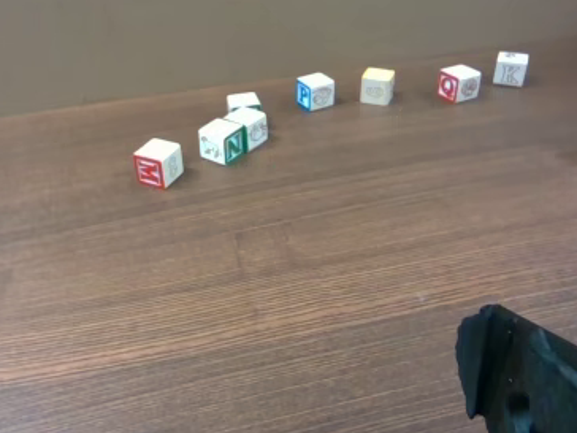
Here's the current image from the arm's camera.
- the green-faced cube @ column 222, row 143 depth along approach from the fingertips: 34.4 cm
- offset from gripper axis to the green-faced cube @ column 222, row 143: left by 0.3 cm, down by 12.4 cm
